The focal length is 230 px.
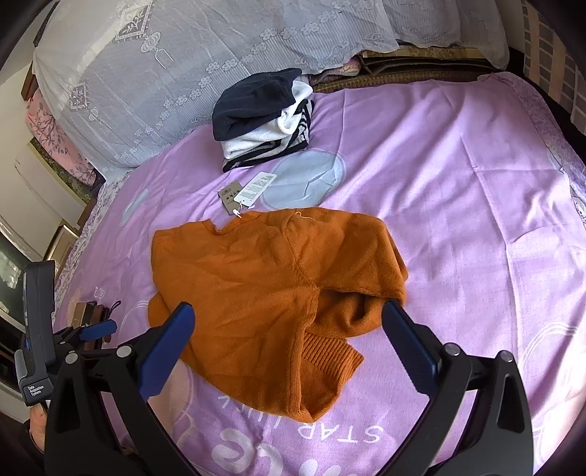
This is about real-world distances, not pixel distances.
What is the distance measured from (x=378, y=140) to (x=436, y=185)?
137 millimetres

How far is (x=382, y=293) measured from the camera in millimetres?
189

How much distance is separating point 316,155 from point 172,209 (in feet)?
1.091

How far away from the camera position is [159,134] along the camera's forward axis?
2.369ft

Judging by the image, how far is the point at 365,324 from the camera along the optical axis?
0.191 m

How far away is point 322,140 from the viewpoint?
409 millimetres

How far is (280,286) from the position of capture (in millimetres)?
249

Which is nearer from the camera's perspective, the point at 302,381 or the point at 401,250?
the point at 302,381

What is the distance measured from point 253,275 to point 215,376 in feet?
0.425

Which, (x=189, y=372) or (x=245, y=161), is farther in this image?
(x=245, y=161)

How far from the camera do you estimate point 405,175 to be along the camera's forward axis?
0.949 feet

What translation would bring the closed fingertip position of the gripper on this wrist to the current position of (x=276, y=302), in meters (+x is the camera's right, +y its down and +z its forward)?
(-0.016, 0.030, 0.104)

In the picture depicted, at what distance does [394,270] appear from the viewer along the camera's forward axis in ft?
0.630

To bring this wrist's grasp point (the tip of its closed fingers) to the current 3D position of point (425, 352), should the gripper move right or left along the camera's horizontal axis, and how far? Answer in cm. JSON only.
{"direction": "right", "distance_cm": 5.0}

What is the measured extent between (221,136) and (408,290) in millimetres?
400

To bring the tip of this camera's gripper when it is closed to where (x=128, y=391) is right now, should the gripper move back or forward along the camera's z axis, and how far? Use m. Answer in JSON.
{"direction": "back", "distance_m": 0.086}

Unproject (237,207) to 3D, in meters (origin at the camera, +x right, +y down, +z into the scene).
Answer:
(-0.091, -0.055, 0.383)

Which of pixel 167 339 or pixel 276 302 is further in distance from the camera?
pixel 276 302

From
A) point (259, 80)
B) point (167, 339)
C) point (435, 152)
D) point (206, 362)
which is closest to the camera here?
point (167, 339)

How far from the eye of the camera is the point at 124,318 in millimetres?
329

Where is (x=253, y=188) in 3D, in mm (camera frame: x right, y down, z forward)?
(-67, -92, 399)

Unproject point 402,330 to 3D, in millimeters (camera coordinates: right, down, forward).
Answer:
(50, 40, 85)

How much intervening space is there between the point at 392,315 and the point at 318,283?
0.143 meters

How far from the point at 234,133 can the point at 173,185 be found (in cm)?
25.4

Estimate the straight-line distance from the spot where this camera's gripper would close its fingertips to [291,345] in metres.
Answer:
0.080

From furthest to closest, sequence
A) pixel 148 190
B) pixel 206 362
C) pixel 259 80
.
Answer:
pixel 148 190 → pixel 259 80 → pixel 206 362

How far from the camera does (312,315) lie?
0.671 ft
